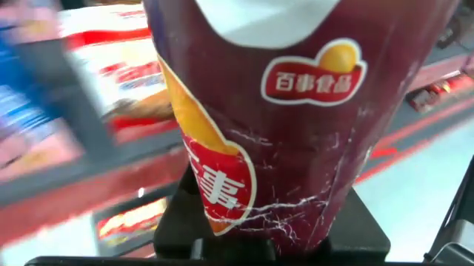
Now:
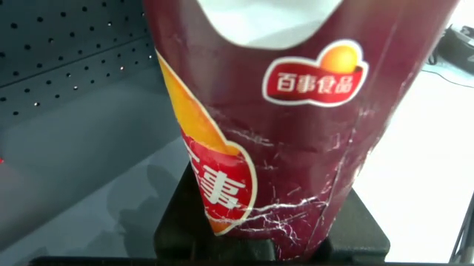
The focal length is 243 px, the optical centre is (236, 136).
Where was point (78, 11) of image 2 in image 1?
out of view
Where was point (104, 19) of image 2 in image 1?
out of view
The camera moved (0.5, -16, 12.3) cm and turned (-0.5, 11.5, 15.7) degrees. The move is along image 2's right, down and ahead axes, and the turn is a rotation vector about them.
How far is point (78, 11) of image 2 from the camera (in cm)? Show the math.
Match in image 1: out of view, so can't triangulate
Estimated depth: about 27.2 cm
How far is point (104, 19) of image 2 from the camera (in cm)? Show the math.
Match in image 1: out of view, so can't triangulate
Estimated depth: about 29.9 cm
